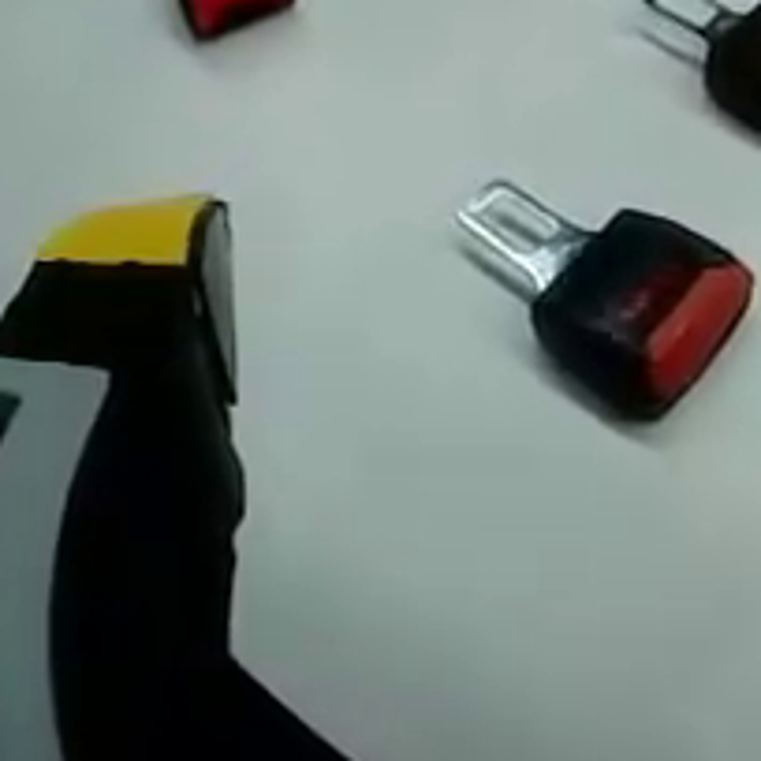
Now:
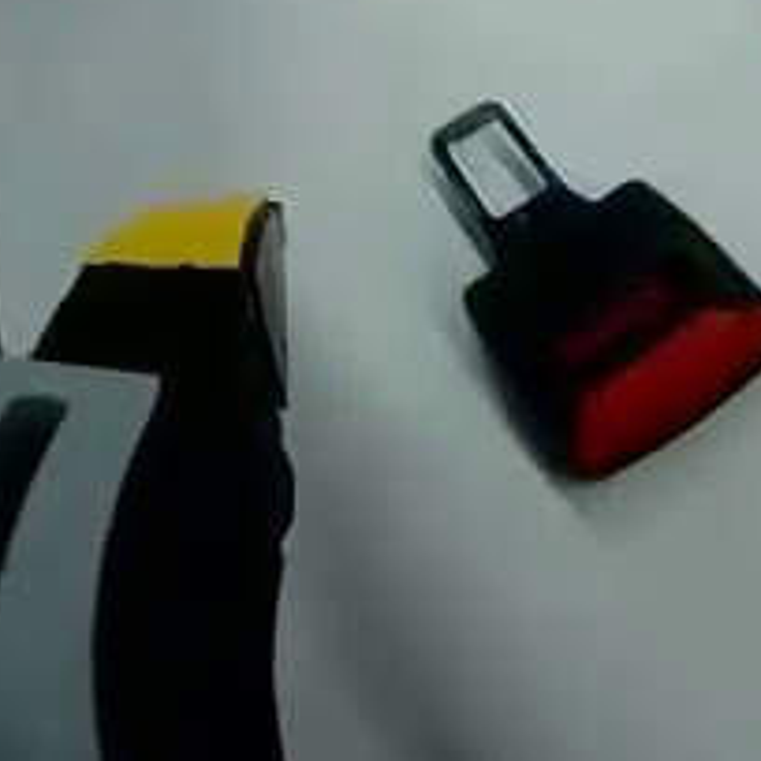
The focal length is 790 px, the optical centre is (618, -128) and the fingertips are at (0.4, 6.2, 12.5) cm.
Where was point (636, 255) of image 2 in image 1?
[645, 249]
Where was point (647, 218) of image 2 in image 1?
[643, 228]
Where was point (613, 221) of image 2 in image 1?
[619, 236]
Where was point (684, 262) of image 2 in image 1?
[682, 246]
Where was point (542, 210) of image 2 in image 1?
[562, 244]
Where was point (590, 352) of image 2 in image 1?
[636, 316]
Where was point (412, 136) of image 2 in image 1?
[437, 217]
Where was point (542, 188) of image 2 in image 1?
[557, 229]
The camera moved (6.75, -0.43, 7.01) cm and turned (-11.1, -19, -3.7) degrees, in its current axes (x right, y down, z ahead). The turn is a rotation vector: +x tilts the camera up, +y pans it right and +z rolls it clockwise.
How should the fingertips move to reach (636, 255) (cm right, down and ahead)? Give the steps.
In image 1: (645, 249)
Lens distortion: large, but it mostly cancels out here
Corrected for the turn = (645, 249) rotated by (11.1, 19, 3.7) degrees = (889, 100)
Shift in x = 889 - 636 = 253 px
Pixels from centre = 889 - 618 = 271 px
Depth = (focal length * move right - pixels from centre * move ahead) / shift = (790 * 6.75 - 271 * 7.01) / 253 = (5332.5 - 1899.71) / 253 = 3432.79 / 253 = 13.6 cm
Right of the camera: about 0.3 cm
Down from the camera: about 7.2 cm
From the fingertips = (right, down, depth) - fingertips = (0.3, 7.2, 13.6) - (0.4, 6.2, 12.5) = (-0.1, 1.0, 1.1) cm
Would closing now pinch that exact spot? maybe
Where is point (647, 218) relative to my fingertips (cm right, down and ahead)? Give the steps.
In image 1: (643, 228)
Lens distortion: large, but it mostly cancels out here
Corrected for the turn = (643, 228) rotated by (11.1, 19, 3.7) degrees = (889, 81)
Shift in x = 889 - 647 = 242 px
Pixels from centre = 889 - 618 = 271 px
Depth = (focal length * move right - pixels from centre * move ahead) / shift = (790 * 6.75 - 271 * 7.01) / 242 = (5332.5 - 1899.71) / 242 = 3432.79 / 242 = 14.2 cm
Right of the camera: about 0.5 cm
Down from the camera: about 6.7 cm
From the fingertips = (right, down, depth) - fingertips = (0.5, 6.7, 14.2) - (0.4, 6.2, 12.5) = (0.1, 0.5, 1.7) cm
Would closing now pinch that exact spot? no
